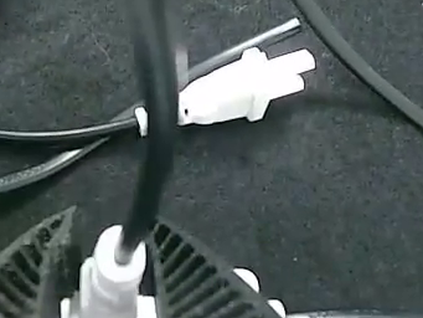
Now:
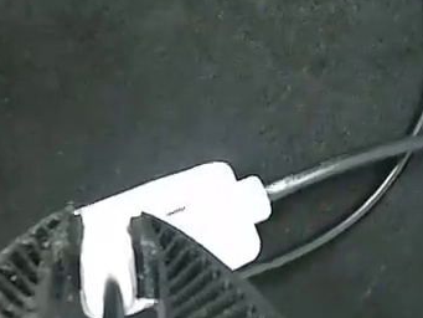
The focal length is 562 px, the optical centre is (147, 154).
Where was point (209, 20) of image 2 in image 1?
[283, 259]
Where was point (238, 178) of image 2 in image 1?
out of view
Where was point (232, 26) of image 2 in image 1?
[307, 270]
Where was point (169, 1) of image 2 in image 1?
[243, 233]
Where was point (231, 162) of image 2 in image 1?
out of view
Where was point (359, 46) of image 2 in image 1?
out of view
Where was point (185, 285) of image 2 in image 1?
on the gripper
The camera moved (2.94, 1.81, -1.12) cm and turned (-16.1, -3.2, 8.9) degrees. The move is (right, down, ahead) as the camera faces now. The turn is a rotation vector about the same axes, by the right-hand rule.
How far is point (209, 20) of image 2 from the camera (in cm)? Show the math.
Match in image 1: (283, 259)
Lens distortion: small
Without the rotation = (283, 259) rotated by (16.1, 3.2, -8.9) degrees = (318, 76)
Shift in x = 318 - 209 = 109 px
Pixels from centre = 318 - 147 = 171 px
Depth = (focal length · move right - pixels from centre · move ahead) / shift = (562 · 2.94 - 171 · (-1.12)) / 109 = (1652.28 - (-191.52)) / 109 = 1843.8 / 109 = 16.9 cm
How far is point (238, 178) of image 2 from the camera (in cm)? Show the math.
Match in image 1: out of view, so can't triangulate
Depth ≈ 16.8 cm
